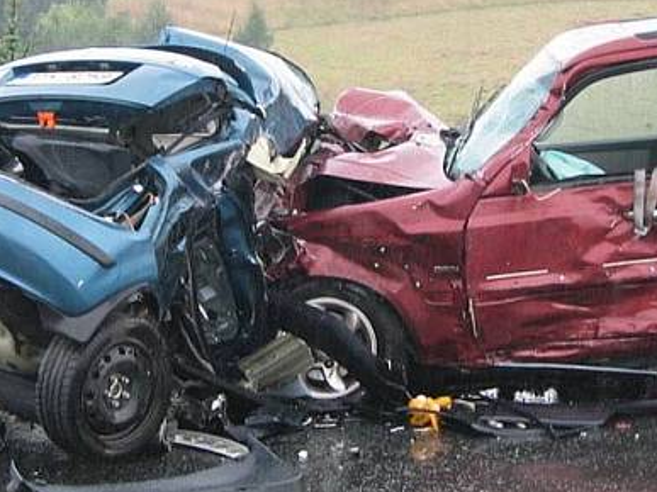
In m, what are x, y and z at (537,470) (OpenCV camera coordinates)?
(0.93, 1.00, 8.19)

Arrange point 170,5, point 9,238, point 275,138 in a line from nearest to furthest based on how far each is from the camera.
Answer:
1. point 9,238
2. point 275,138
3. point 170,5

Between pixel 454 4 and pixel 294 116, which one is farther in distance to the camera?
pixel 454 4

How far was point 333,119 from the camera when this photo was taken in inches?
418

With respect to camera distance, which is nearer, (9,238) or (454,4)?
(9,238)

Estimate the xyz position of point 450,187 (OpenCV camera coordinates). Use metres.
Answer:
(0.61, -0.29, 9.16)

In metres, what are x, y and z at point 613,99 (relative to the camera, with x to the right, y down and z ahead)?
(1.47, -0.76, 9.48)

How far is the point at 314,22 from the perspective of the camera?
43282 millimetres

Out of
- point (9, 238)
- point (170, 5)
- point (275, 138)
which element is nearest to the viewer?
point (9, 238)

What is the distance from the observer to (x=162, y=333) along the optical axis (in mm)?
8675

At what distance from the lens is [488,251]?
9008 millimetres

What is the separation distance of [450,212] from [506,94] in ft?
3.40

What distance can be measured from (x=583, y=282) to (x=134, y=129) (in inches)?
89.2

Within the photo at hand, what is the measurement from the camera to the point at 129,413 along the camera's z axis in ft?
26.8

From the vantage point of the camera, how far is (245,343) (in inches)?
360

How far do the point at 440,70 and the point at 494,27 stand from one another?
9.67 m

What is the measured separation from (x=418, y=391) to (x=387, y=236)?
868 mm

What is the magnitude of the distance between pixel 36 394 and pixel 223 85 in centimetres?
176

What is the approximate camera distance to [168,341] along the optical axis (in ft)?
29.0

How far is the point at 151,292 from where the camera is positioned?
832 centimetres

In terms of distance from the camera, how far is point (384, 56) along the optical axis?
34.3m

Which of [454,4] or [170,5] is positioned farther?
[454,4]

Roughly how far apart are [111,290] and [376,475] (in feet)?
4.68
